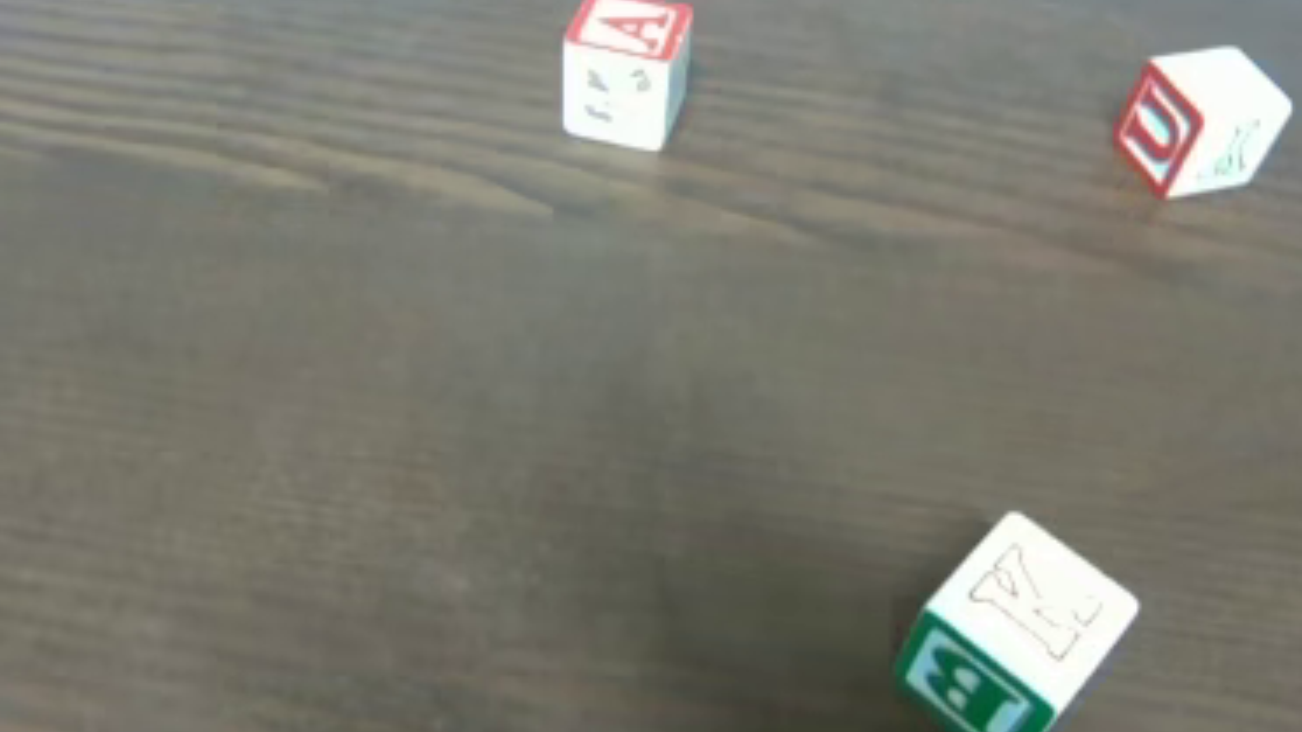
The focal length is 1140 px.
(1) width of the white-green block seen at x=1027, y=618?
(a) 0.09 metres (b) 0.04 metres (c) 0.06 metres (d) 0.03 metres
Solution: d
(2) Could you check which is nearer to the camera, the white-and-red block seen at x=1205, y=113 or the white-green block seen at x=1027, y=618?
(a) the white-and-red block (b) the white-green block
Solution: b
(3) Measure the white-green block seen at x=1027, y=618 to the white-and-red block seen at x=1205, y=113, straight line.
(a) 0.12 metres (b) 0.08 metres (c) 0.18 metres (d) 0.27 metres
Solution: c
